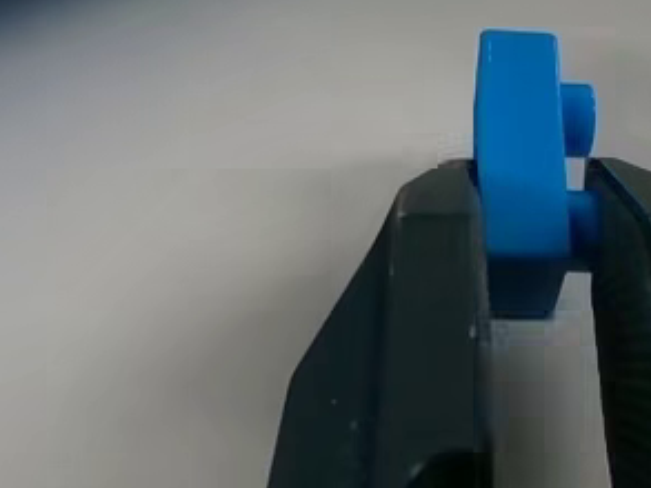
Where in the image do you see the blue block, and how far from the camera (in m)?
(518, 163), 0.091 meters

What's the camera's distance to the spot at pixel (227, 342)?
0.098 meters

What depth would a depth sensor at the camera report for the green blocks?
The camera can't see the green blocks from here.

